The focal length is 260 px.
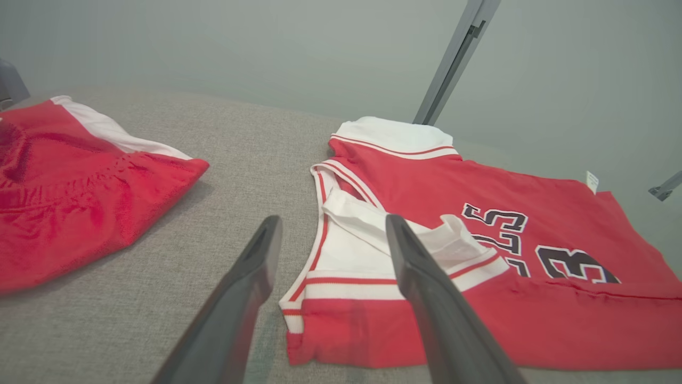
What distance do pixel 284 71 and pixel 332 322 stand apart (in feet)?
1.86

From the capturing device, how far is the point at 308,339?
0.14 m

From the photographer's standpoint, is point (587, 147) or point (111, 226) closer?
point (111, 226)

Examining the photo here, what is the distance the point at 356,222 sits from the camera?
0.20m

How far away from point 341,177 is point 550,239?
0.687 ft

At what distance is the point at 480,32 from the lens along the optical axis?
54.3 cm

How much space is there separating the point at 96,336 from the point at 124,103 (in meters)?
0.27

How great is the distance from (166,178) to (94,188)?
0.162ft

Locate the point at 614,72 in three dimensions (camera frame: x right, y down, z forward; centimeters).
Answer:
(68.4, -32.9, 60.4)

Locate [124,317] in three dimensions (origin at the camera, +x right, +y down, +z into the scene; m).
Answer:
(-0.119, 0.062, 0.139)

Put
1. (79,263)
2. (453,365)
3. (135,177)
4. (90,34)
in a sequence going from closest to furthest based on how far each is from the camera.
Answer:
(453,365)
(79,263)
(135,177)
(90,34)

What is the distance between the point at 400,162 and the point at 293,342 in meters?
0.20

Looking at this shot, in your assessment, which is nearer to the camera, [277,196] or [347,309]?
[347,309]

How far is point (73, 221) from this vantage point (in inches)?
6.12

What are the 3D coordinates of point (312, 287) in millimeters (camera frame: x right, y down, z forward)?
(-16, 48, 151)

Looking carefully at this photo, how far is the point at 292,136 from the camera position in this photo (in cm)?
29.9

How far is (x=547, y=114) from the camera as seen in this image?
68.5 cm

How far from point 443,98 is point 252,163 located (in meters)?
0.57

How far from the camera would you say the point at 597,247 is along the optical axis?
252 millimetres

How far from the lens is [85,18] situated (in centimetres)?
46.6

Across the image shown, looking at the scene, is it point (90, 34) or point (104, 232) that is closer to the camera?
point (104, 232)

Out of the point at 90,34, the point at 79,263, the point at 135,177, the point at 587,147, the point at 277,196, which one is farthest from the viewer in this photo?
the point at 587,147

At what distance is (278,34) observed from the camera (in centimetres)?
51.6
